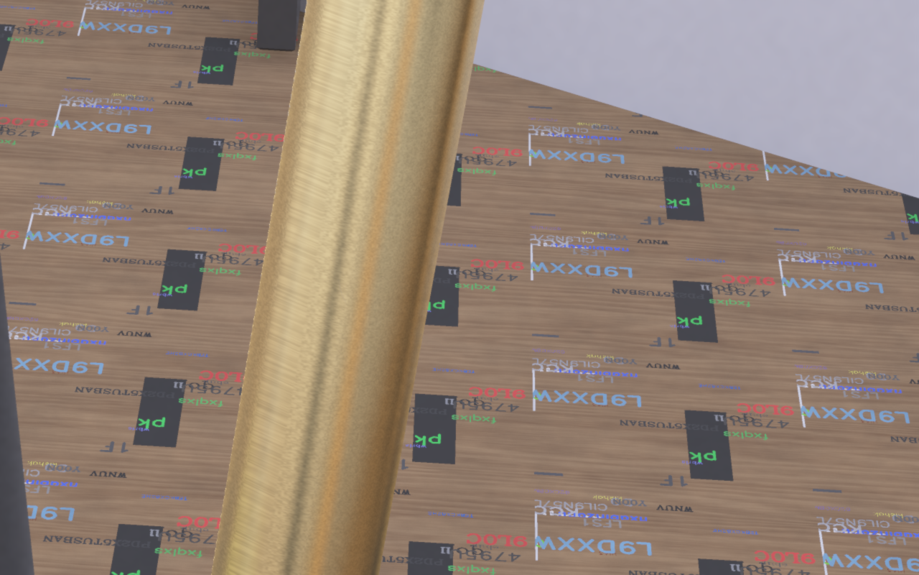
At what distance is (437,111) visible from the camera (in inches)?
35.22

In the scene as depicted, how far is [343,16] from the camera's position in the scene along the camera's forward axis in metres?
0.88

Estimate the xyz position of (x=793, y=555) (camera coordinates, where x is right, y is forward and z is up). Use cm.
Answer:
(28.0, 290.0, -22.5)

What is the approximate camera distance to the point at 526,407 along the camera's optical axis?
3.08 metres

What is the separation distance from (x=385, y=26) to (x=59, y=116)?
2683 millimetres

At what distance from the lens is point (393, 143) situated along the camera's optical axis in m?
0.89

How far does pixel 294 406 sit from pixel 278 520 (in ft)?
0.11

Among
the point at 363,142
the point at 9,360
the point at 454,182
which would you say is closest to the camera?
the point at 9,360

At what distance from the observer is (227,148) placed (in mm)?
3494

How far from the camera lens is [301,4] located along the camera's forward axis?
379.3 cm

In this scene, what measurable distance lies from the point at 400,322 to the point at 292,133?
0.06 meters

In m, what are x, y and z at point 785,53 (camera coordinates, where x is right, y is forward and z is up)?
(0.330, 3.509, 0.237)

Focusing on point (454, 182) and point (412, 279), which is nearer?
point (412, 279)

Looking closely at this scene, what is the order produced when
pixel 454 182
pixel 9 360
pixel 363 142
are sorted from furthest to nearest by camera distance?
pixel 454 182 → pixel 363 142 → pixel 9 360

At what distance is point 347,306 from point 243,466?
0.06m

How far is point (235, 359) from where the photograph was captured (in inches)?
123.09

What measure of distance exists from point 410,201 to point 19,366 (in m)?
2.22

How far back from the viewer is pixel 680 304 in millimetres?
3270

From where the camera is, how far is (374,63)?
2.902ft

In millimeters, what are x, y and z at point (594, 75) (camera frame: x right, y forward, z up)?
(141, 3636, 223)

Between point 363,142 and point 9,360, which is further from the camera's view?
point 363,142

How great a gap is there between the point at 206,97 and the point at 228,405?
0.62 m

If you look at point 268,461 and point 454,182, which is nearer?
point 268,461
